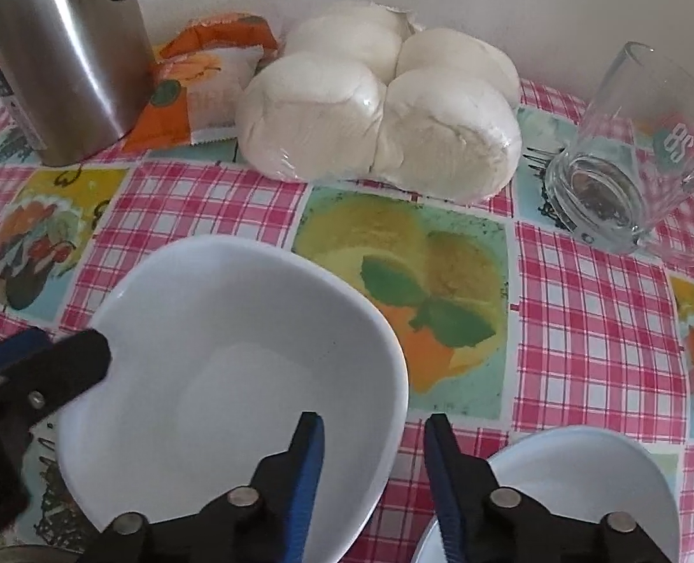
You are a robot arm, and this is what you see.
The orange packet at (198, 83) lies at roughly 211 millimeters from the camera.
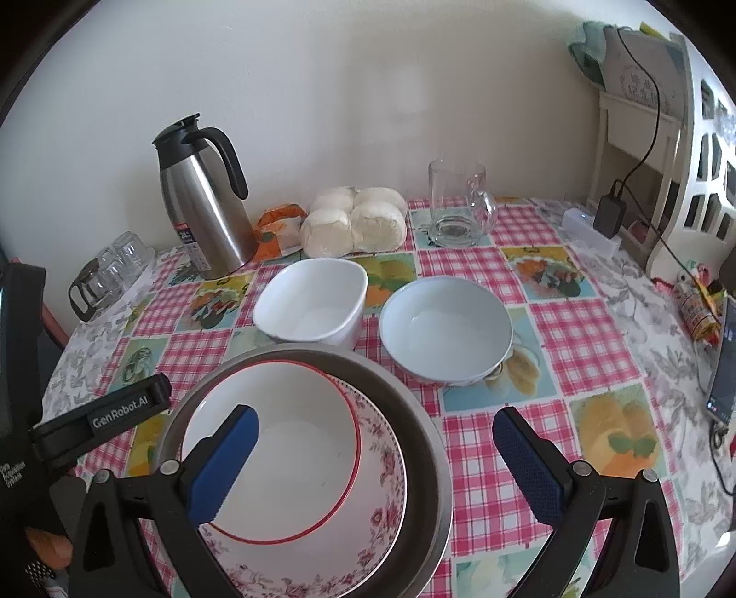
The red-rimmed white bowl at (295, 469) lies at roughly 186 millimeters from the camera.
